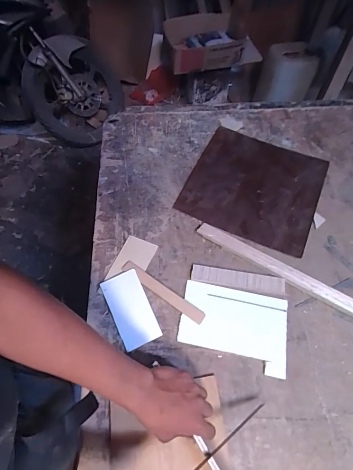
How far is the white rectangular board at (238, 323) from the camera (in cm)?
55.1
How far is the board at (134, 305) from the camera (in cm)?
55.8
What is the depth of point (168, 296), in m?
0.574
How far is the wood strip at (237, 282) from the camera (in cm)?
58.7
